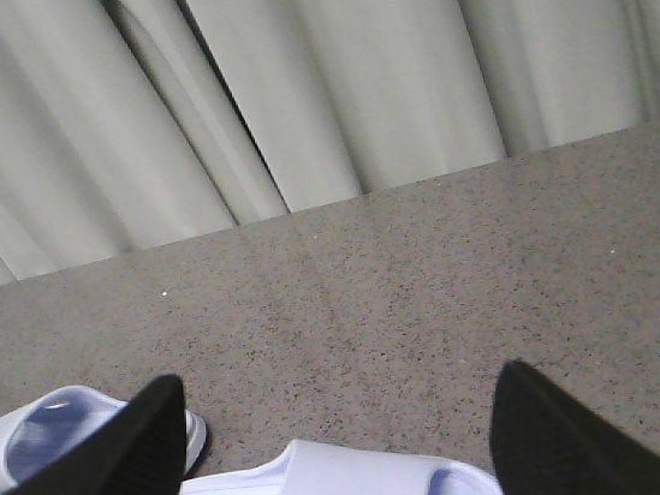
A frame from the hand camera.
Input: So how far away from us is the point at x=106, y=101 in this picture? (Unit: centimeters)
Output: Somewhere near 68.9 cm.
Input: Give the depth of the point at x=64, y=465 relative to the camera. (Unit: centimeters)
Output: 8.2 cm, roughly.
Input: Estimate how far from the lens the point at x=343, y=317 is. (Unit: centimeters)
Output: Roughly 50.9 cm.
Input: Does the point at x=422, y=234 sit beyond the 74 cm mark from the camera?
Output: No
